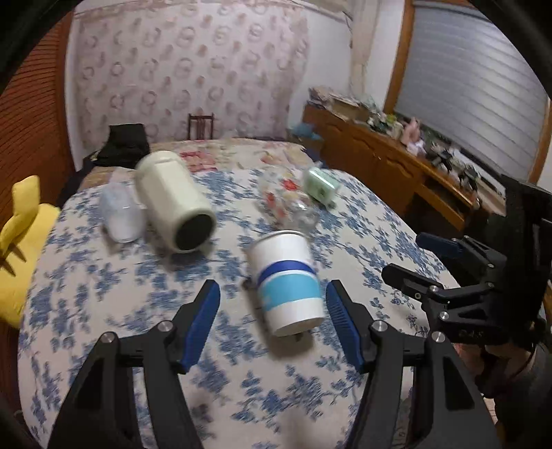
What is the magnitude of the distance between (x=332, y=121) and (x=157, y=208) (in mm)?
1896

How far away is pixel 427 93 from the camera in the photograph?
1.13 metres

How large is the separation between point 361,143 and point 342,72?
117.4 cm

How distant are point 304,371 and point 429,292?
12.7 cm

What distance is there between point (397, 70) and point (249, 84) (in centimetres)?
141.1

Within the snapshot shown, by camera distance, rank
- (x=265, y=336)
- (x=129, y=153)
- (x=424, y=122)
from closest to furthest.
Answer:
(x=265, y=336), (x=129, y=153), (x=424, y=122)

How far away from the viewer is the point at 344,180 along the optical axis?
19.25 inches

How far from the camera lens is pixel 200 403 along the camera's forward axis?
123 millimetres

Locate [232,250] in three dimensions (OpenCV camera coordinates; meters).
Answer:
(-0.053, 0.026, 0.262)

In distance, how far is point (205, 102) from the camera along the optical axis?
1639 mm

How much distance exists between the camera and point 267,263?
0.615 ft

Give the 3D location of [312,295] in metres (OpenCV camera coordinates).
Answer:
(0.032, 0.055, 0.169)

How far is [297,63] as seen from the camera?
5.360 feet

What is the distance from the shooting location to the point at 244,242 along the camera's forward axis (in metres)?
0.28

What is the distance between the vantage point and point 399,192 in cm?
123.1

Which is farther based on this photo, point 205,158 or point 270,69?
point 270,69

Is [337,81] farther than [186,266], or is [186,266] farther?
[337,81]

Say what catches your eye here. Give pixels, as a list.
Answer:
- yellow toy (21, 228)
- clear plastic cup (119, 216)
